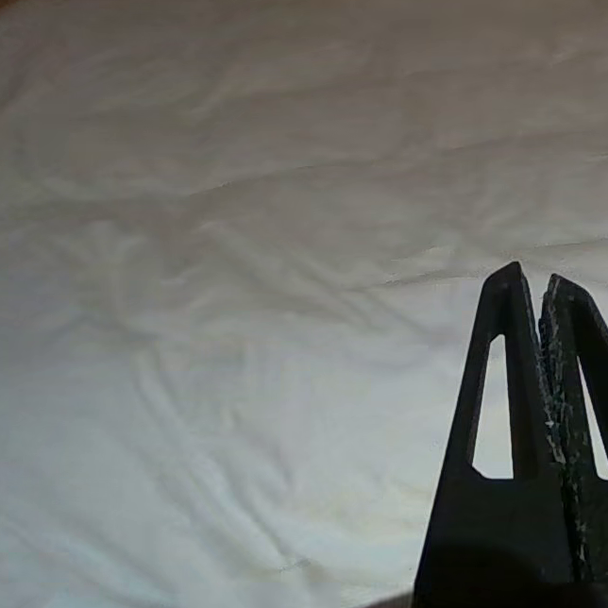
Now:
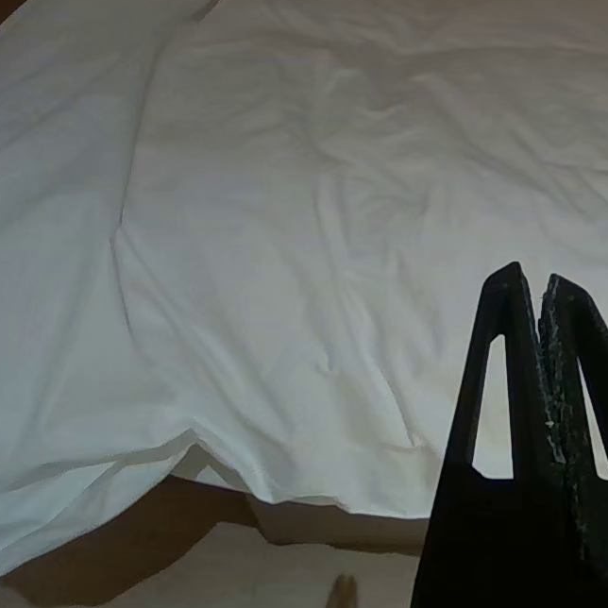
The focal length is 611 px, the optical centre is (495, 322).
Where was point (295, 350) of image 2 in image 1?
[157, 522]
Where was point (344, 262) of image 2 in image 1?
[181, 431]
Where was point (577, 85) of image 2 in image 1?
[349, 200]
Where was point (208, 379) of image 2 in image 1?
[76, 575]
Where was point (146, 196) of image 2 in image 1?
out of view
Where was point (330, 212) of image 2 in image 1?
[155, 389]
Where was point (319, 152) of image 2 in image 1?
[127, 334]
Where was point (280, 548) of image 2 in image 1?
out of view
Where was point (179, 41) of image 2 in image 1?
out of view
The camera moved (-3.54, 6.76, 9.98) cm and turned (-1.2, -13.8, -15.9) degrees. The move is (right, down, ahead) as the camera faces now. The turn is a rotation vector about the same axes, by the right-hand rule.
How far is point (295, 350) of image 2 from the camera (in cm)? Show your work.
Same point in image 1: (157, 522)
Lens distortion: small
Without the rotation = (157, 522) rotated by (1.2, 13.8, 15.9) degrees = (295, 418)
Shift in y = 418 - 350 = 68 px
Pixels from centre = 418 - 322 = 96 px
Depth = (focal length * move down - pixels from centre * move ahead) / shift = (611 * 6.76 - 96 * 9.98) / 68 = (4130.36 - 958.08) / 68 = 3172.28 / 68 = 46.7 cm
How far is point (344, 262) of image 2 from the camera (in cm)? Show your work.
Same point in image 1: (181, 431)
Lens distortion: small
Without the rotation = (181, 431) rotated by (1.2, 13.8, 15.9) degrees = (334, 346)
Shift in y = 346 - 262 = 84 px
Pixels from centre = 346 - 322 = 24 px
Depth = (focal length * move down - pixels from centre * move ahead) / shift = (611 * 6.76 - 24 * 9.98) / 84 = (4130.36 - 239.52) / 84 = 3890.84 / 84 = 46.3 cm
